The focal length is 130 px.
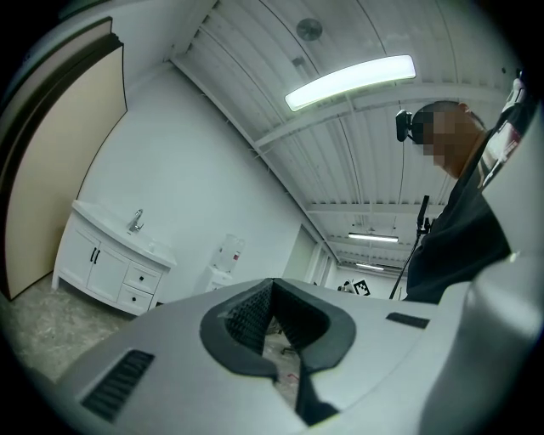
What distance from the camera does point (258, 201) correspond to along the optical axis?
2285mm

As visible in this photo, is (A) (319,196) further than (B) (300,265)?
No

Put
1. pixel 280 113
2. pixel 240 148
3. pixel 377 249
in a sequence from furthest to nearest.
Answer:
pixel 377 249, pixel 240 148, pixel 280 113

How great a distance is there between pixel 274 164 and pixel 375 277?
230.15 inches

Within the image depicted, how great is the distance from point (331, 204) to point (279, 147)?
169.3cm

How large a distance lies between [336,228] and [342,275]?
9.794 ft

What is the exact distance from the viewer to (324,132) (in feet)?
4.92

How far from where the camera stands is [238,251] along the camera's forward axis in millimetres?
1547

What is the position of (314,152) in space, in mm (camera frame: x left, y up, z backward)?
(-665, 1019, -1872)

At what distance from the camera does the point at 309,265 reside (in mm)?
4151

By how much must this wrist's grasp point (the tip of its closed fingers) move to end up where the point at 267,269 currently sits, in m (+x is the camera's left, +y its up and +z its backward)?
(0.105, -1.023, -2.380)

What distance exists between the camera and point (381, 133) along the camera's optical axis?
3.722 feet

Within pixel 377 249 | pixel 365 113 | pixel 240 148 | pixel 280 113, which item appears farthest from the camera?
pixel 377 249

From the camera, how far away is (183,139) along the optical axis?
1.31m

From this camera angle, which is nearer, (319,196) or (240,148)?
(240,148)

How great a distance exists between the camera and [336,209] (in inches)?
104.29

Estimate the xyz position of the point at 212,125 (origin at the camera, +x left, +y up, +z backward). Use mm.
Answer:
(878, 1338, -1556)

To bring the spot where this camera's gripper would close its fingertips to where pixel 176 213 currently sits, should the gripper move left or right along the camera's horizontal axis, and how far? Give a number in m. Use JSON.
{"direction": "left", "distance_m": 1.155}

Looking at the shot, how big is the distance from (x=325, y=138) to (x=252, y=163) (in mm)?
1239

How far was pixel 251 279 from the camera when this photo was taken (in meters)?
2.20

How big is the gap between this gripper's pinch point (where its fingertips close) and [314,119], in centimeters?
169.0

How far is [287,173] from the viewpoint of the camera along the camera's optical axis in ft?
8.25

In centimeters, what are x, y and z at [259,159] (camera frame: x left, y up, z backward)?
(23.0, 106.0, -226.1)

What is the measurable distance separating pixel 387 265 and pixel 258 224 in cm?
526.2

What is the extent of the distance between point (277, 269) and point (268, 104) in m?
3.02

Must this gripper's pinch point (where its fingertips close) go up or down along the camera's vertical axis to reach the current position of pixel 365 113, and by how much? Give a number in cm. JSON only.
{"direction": "up", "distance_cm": 123.3}
